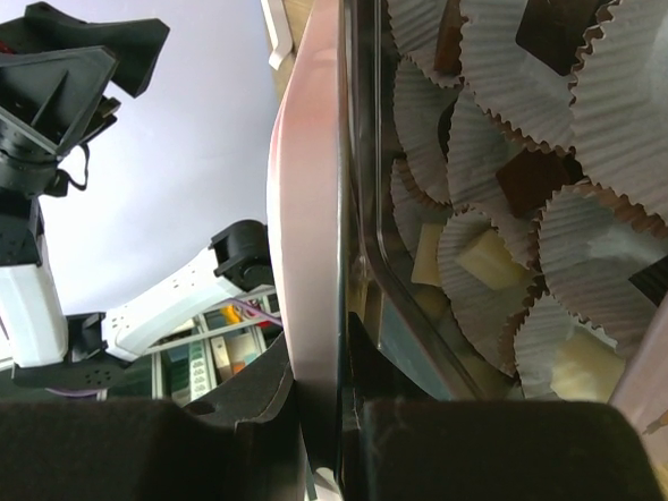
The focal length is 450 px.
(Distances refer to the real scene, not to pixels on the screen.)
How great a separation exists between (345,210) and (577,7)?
0.425ft

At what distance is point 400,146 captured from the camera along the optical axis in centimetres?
31.6

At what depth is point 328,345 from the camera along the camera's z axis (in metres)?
0.089

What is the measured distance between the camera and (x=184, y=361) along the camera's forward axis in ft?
8.779

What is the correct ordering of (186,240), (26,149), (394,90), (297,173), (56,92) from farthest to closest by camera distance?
(186,240)
(26,149)
(56,92)
(394,90)
(297,173)

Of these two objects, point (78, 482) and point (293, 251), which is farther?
point (293, 251)

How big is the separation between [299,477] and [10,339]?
58.8 centimetres

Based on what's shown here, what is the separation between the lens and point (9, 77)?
1.033ft

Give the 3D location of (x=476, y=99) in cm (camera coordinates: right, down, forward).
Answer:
(6.5, -6.9, 20.2)

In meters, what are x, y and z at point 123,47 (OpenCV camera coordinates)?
(-0.174, -0.168, 0.373)

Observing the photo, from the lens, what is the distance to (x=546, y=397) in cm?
23.6

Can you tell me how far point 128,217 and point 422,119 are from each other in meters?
0.700

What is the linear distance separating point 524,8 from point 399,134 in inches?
5.40

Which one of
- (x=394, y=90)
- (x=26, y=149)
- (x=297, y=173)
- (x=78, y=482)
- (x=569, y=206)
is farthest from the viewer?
(x=26, y=149)

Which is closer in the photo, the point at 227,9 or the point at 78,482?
the point at 78,482

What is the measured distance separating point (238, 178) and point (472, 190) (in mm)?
674

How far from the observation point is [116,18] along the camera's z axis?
0.657 meters

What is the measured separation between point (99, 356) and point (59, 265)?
0.328m

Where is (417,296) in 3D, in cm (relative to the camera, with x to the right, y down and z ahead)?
(6.3, 3.5, 33.3)

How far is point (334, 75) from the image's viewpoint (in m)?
0.098

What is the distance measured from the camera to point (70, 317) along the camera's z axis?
625 mm

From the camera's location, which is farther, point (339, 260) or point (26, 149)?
point (26, 149)

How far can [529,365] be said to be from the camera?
0.771ft
